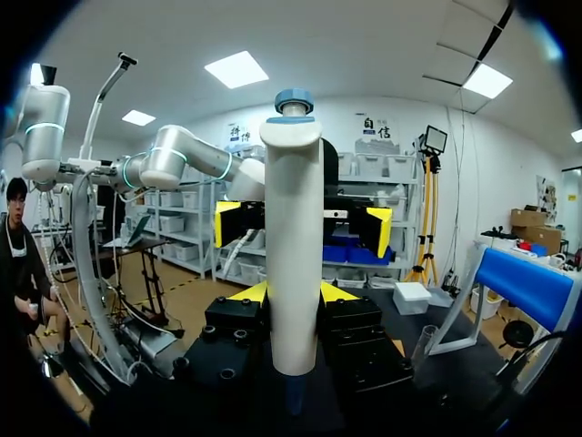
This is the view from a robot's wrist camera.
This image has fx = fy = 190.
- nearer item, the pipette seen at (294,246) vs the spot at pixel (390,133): the pipette seen at (294,246)
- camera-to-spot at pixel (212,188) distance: 2.29 m
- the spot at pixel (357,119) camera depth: 2.24 m
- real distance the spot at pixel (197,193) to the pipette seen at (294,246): 2.67 m
